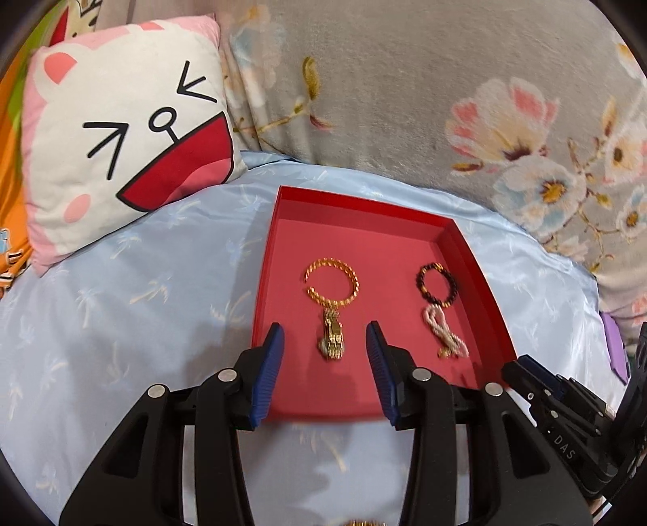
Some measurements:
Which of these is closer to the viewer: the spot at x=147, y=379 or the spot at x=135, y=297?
The spot at x=147, y=379.
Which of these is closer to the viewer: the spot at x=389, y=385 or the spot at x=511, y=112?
The spot at x=389, y=385.
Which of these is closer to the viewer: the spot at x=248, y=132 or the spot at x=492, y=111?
The spot at x=492, y=111.
